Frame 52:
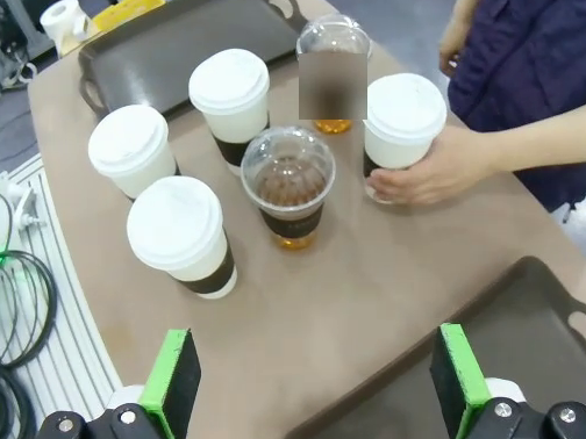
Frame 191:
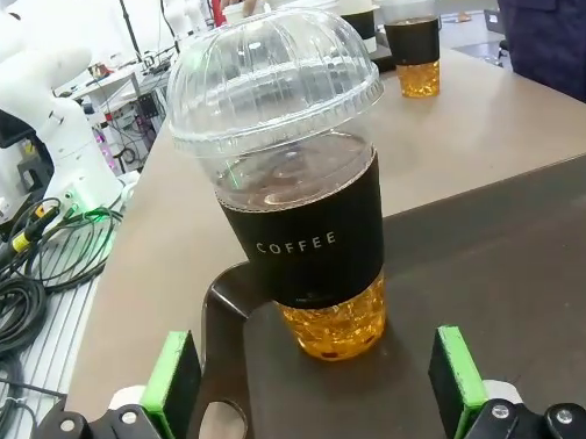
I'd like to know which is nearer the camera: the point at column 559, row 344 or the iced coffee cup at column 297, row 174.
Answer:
the iced coffee cup at column 297, row 174
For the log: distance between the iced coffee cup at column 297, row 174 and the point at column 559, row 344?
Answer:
roughly 6.8 in
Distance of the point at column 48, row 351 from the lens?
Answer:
roughly 20.8 in
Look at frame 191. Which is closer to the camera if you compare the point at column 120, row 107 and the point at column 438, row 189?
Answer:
the point at column 438, row 189
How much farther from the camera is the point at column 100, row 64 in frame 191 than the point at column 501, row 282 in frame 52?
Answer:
68.5 in
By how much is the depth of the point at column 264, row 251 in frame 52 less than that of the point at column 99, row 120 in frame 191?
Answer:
73.5 in
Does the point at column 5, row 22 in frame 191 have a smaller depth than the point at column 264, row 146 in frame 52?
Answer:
no
